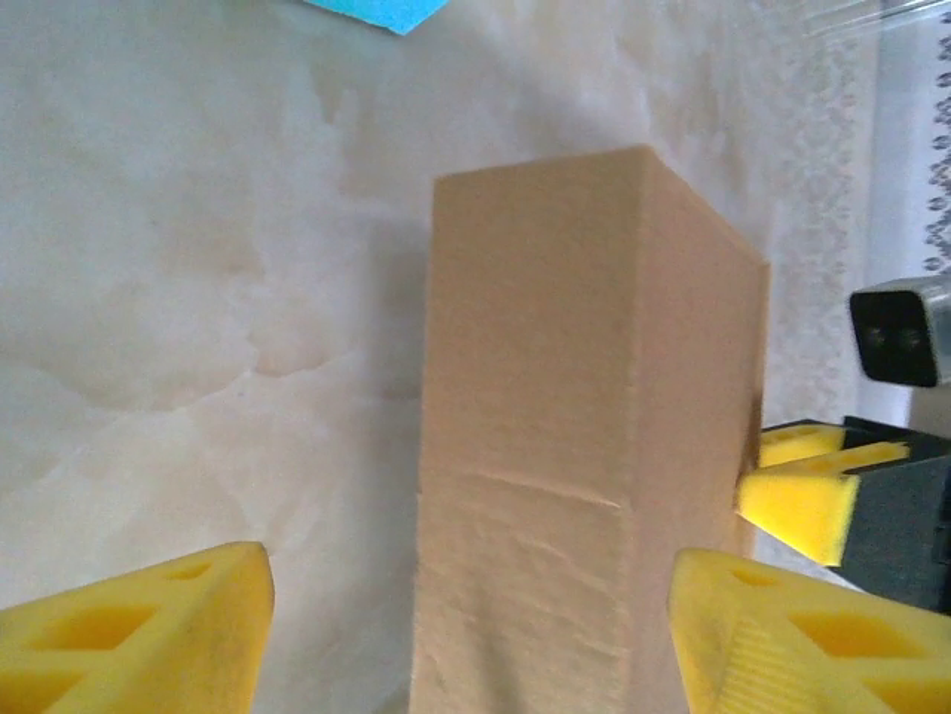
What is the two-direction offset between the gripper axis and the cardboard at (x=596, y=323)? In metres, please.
Aligning the claw with the cardboard at (x=596, y=323) in the tool frame takes 0.027m to the right and 0.024m up.
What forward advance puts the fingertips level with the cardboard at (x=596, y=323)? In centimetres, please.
Along the tool axis, the cardboard at (x=596, y=323) sits beyond the tool tip by 4.9cm.
